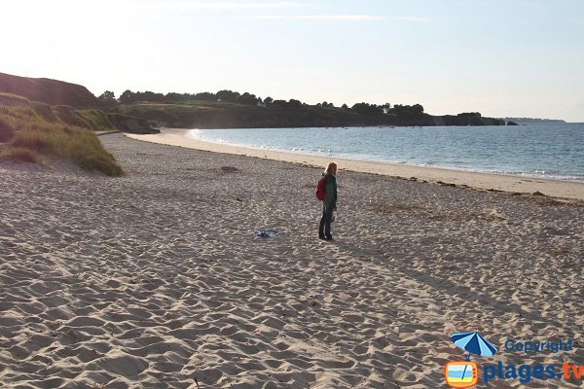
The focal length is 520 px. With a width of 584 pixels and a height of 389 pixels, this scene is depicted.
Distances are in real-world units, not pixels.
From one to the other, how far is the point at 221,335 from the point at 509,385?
348 centimetres

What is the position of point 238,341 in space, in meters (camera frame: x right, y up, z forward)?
(-0.66, -1.82, 6.38)

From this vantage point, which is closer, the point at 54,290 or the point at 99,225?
the point at 54,290

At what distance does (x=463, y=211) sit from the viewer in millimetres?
18562

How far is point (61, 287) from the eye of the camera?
24.4 ft

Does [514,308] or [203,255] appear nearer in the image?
[514,308]

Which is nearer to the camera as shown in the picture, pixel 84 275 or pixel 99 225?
pixel 84 275

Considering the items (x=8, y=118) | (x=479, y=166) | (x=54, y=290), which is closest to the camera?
(x=54, y=290)

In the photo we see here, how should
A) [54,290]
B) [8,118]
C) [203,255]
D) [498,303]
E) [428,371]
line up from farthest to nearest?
[8,118], [203,255], [498,303], [54,290], [428,371]

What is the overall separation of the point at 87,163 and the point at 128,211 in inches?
335

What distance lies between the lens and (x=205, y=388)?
511cm

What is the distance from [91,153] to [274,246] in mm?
13881

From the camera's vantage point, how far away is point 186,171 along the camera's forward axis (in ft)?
92.8

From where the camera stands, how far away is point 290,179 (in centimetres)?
2723

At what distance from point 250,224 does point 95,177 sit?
30.4ft

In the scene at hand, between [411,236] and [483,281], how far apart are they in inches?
156

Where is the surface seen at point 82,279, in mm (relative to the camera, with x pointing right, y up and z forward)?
(-3230, -1311, 7941)

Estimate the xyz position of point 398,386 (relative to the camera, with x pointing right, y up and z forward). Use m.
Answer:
(1.17, -2.11, 5.66)

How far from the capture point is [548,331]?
7535mm

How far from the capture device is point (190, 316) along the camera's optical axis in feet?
23.1

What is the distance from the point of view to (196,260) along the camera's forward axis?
33.2ft

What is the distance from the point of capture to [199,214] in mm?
15312

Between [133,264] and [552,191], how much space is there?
2417 cm
